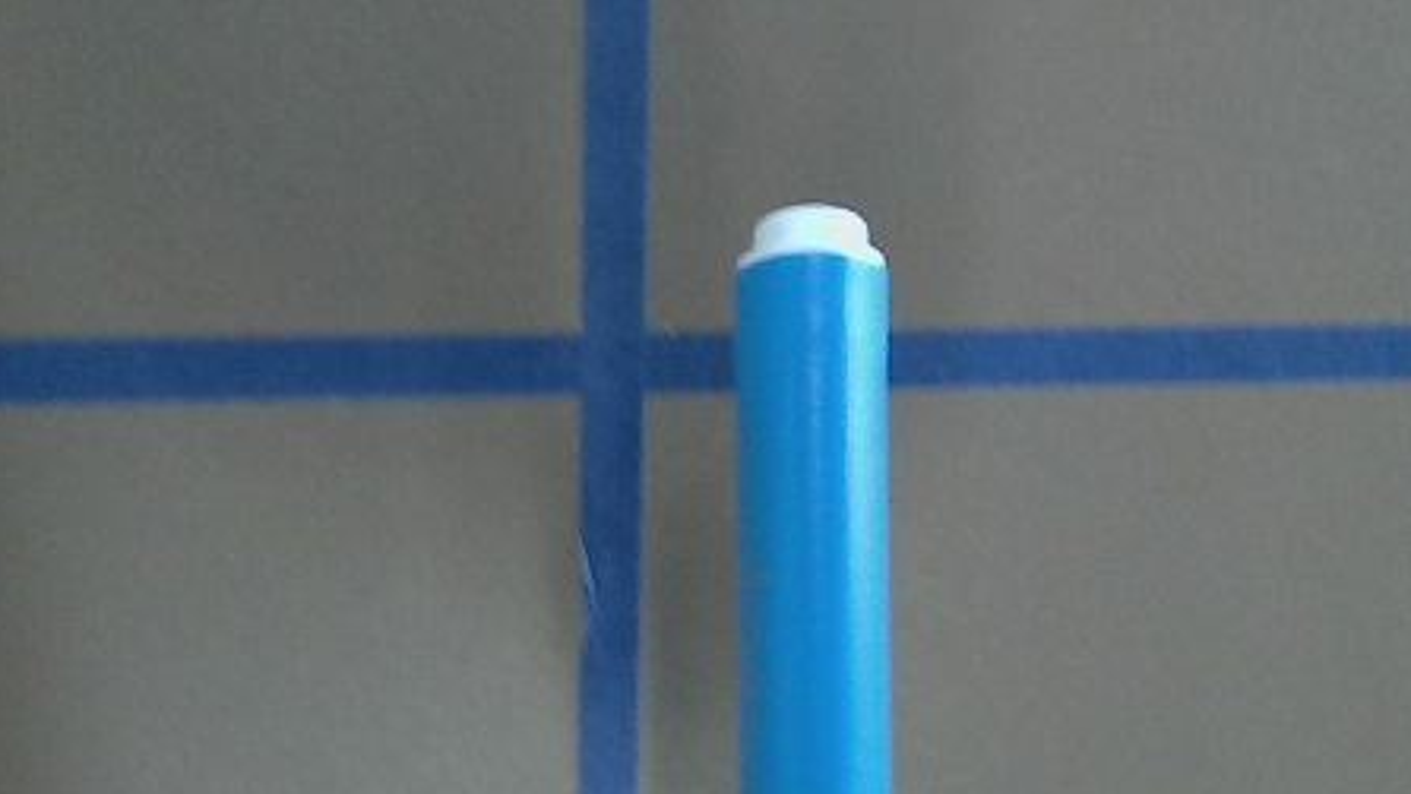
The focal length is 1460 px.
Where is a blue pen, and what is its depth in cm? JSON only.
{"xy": [811, 276], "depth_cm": 13.0}
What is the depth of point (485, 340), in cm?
22.1
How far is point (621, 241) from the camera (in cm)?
22.2
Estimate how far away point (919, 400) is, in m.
0.237
